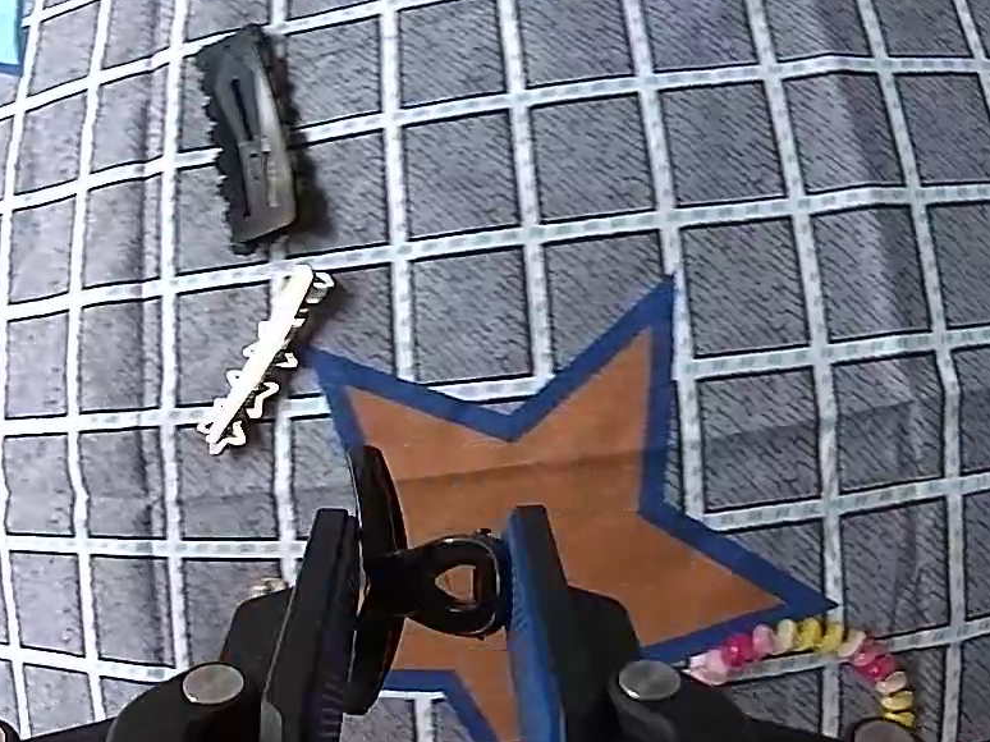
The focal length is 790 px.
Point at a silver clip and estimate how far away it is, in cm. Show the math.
Position in the image: (306, 287)
Edge pixels: (213, 453), (318, 271)
Size in the image = √((318 − 213)² + (453 − 271)²) = 210 px
Physical size ≈ 6.4 cm
Depth = focal length × physical size / size in the image = 790 × 6.4 / 210 = 24.1 cm
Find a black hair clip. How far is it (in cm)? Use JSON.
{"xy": [256, 170], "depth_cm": 24.4}
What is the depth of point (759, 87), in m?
0.214
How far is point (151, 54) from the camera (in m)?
0.267
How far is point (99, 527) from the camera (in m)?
0.245
